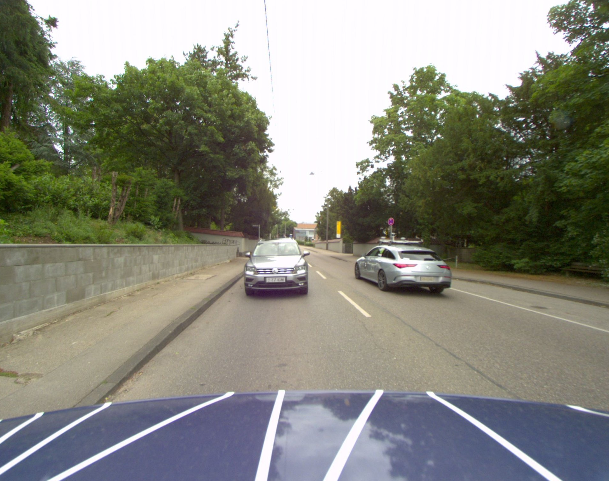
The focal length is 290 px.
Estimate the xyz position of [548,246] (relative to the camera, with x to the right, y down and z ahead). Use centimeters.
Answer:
(1120, 30, 1437)

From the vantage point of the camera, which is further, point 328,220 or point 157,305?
point 328,220

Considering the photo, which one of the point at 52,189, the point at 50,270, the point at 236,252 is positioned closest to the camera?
the point at 50,270

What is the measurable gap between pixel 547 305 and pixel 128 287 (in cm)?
1148

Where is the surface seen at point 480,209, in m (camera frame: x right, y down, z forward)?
(9.74, -1.72, 17.11)

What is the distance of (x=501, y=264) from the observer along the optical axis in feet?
52.6

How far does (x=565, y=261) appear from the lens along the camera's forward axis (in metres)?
14.3

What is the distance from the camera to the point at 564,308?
851cm

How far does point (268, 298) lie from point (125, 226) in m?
7.38

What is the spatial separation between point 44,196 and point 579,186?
17.4 metres

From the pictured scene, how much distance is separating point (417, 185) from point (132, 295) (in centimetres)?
1473

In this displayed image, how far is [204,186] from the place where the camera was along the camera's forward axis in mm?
20334

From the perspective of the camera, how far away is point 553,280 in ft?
44.4

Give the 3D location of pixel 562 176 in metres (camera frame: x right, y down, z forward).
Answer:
(9.94, -2.45, 12.16)

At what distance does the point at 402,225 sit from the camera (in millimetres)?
29104

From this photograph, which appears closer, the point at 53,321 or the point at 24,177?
the point at 53,321

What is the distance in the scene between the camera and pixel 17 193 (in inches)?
226

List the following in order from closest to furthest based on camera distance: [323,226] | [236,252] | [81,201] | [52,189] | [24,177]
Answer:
[24,177]
[52,189]
[81,201]
[236,252]
[323,226]

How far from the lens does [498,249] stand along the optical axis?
16.1 m

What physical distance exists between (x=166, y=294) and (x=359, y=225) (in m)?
24.9

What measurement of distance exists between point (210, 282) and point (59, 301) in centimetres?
575

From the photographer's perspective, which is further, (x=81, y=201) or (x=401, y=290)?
(x=81, y=201)

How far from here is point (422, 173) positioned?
16.7 metres
